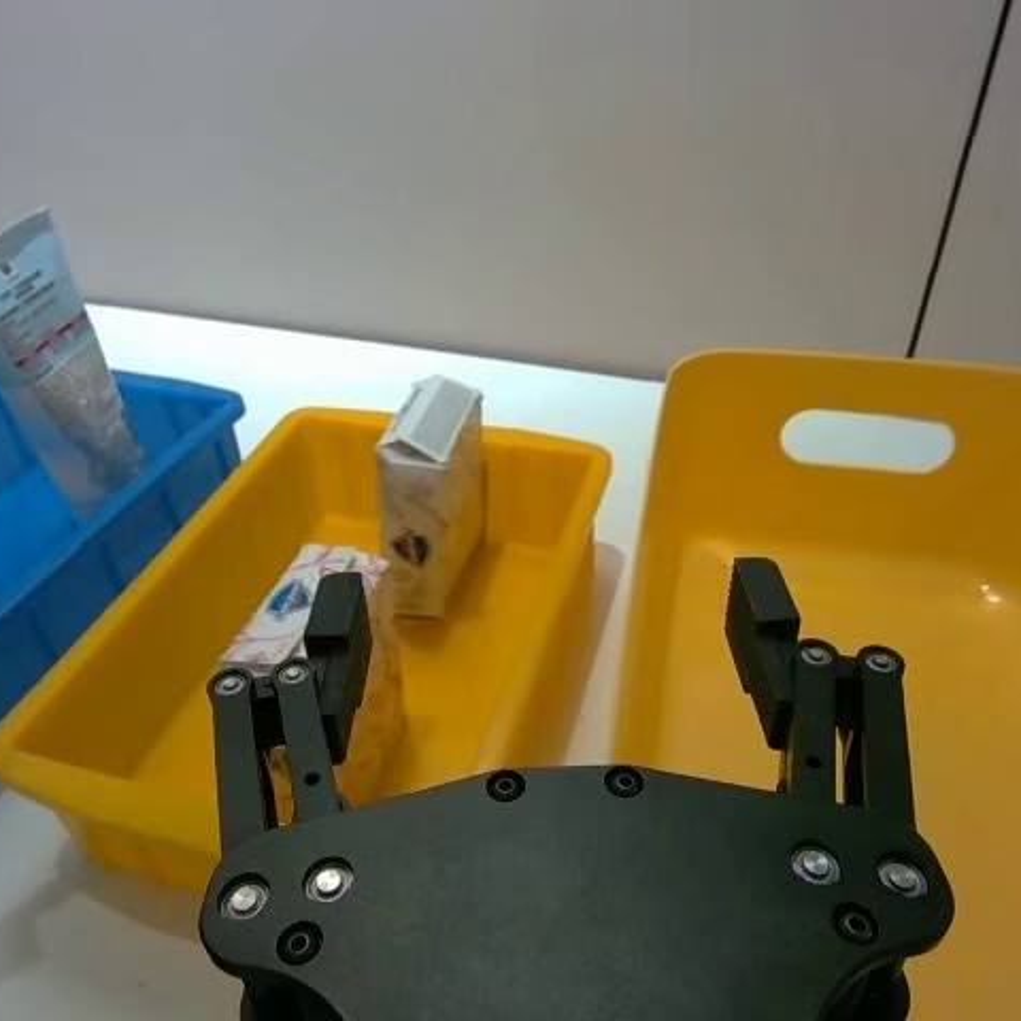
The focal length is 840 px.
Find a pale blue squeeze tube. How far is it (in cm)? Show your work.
Pixel: (9, 292)
Edges: (4, 398), (97, 338)
Apparent size = √((97 − 4)² + (398 − 338)²) = 111 px
Real size ≈ 5.6 cm
Depth = focal length × real size / apparent size = 840 × 5.6 / 111 = 42.4 cm
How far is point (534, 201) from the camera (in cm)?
57.4
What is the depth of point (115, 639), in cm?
33.7
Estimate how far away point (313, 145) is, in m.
0.600
